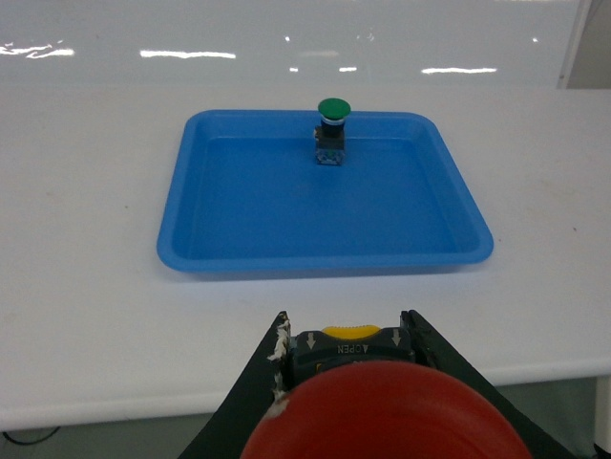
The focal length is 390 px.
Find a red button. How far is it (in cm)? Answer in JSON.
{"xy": [383, 415], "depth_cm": 6.3}
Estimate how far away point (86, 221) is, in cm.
40.8
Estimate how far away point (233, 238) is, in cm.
39.9
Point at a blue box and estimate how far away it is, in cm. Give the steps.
Position in the image: (238, 256)
Endpoints: (169, 191), (469, 191)
Size in pixels = 469 − 169 = 300 px
Actual size ≈ 32.3 cm
Distance from the camera = focal length × actual size ÷ size in pixels = 390 × 32.3 ÷ 300 = 42.0 cm
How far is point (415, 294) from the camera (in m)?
0.374
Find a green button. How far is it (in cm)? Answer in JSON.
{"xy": [332, 129], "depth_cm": 45.3}
